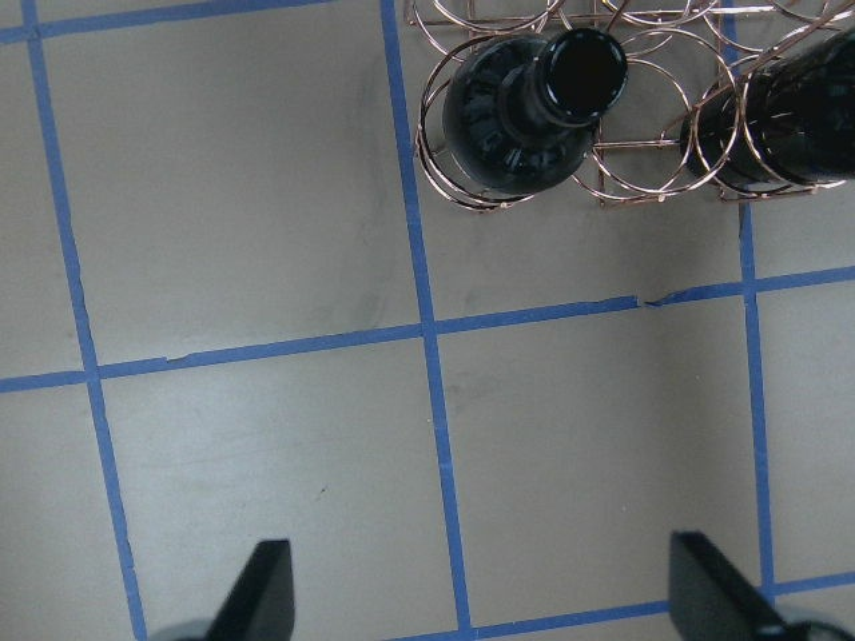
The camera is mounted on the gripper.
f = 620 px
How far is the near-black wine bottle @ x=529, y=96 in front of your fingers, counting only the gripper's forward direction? 5.9 centimeters
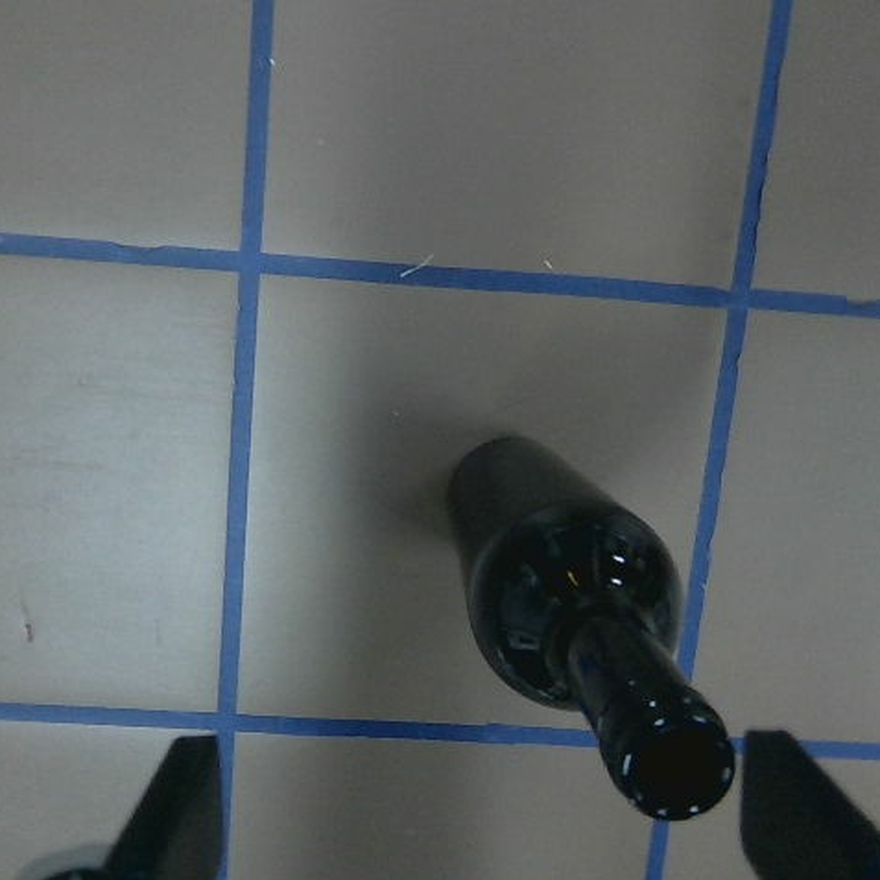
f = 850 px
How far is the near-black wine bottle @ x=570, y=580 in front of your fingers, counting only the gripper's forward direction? 10.8 centimeters
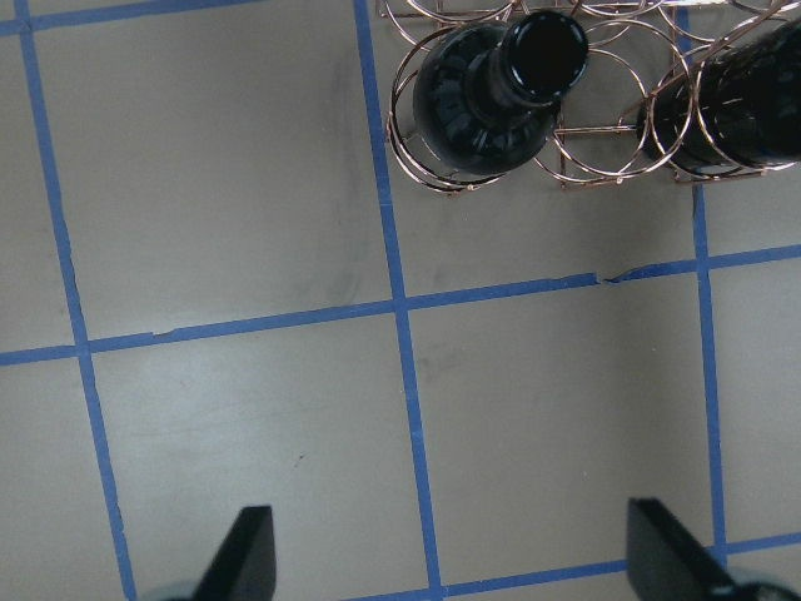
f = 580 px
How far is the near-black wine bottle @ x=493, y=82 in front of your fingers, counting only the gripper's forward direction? 5.9 centimeters
